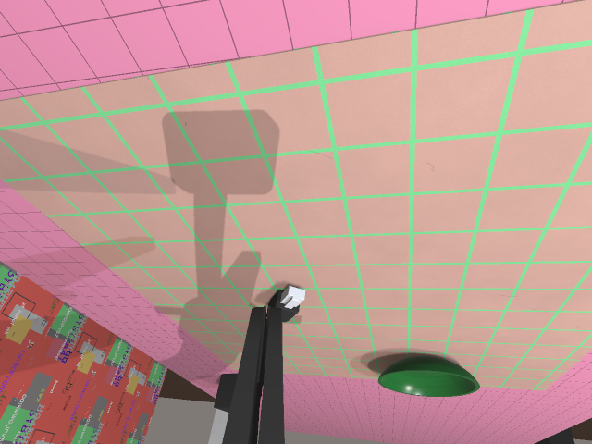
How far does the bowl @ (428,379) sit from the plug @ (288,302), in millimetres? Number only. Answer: 201
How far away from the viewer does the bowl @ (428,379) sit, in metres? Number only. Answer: 0.350
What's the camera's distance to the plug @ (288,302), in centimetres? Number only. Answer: 23.8
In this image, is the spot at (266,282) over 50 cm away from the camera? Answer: no
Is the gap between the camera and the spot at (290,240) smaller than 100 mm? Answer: no
